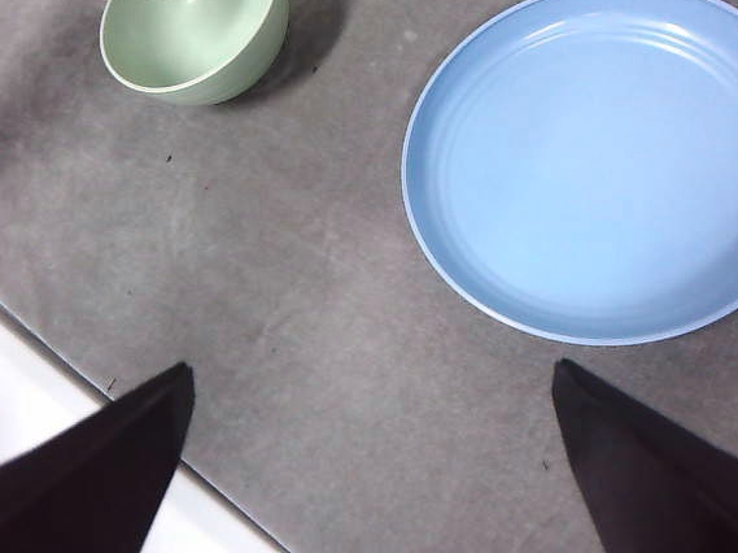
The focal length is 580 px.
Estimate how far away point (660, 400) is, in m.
0.276
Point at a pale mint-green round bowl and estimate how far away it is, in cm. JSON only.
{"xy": [197, 46], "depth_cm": 43.5}
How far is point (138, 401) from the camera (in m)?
0.102
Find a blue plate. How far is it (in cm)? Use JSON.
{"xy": [589, 170], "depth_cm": 31.5}
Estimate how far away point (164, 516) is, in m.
0.334
